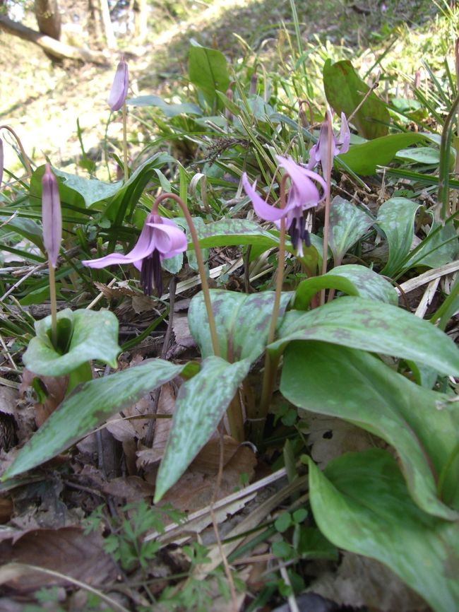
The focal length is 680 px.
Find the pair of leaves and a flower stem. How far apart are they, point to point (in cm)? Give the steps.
Pair of leaves: at (73, 342), depth ≈ 33.8 cm
Flower stem: at (270, 333), depth ≈ 33.3 cm
Difference in the image plane ≈ 9.7 cm
Depth difference = 33.8 - 33.3 = 0.5 cm
Distance = √(difference in the image plane² + depth difference²) = √(9.7² + 0.5²) = 9.7 cm
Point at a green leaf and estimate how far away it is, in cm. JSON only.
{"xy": [198, 415], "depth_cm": 29.0}
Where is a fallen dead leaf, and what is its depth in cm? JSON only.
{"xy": [368, 586], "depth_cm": 27.6}
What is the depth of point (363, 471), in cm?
29.9
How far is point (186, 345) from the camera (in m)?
0.425
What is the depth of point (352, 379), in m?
0.312
